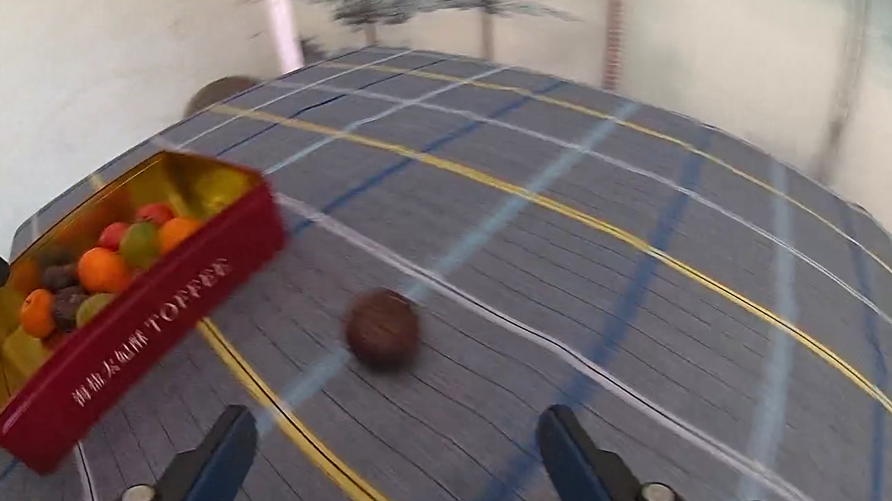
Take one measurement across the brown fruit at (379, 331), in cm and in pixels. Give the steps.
Physical size ≈ 3.6 cm
Opposite edges: (341, 331), (421, 331)
Size in pixels = 421 − 341 = 80 px
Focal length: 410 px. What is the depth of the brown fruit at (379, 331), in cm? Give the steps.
Distance from the camera = focal length × physical size ÷ size in pixels = 410 × 3.6 ÷ 80 = 18.4 cm
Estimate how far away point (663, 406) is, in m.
0.158
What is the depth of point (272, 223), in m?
0.251
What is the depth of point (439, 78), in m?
0.507
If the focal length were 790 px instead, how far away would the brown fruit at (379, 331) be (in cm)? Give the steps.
Distance from the camera = focal length × physical size ÷ size in pixels = 790 × 3.6 ÷ 80 = 35.5 cm
